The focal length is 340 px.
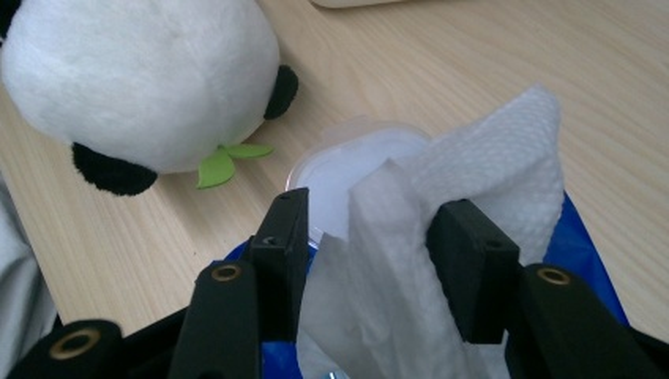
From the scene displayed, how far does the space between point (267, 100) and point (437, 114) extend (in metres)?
0.118

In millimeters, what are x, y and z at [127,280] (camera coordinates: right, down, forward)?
(-133, 58, 218)

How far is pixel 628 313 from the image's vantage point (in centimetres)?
18.9

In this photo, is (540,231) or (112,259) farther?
(112,259)

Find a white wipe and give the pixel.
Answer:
[395,232]

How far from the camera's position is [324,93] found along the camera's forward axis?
256 mm

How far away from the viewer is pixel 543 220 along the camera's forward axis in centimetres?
10.8

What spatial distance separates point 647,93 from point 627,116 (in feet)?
0.080

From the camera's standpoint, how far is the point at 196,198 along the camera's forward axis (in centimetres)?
23.5

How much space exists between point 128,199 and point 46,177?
0.232 feet

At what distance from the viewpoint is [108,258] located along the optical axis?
22.4 cm

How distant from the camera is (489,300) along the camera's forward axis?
71 millimetres

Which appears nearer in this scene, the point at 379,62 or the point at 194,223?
the point at 194,223

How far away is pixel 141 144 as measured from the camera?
16.8cm

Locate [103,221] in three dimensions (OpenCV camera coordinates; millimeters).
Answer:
(-159, 23, 234)

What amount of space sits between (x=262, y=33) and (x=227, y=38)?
0.090 feet

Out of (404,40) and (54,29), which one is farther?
(404,40)

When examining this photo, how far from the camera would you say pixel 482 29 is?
266mm
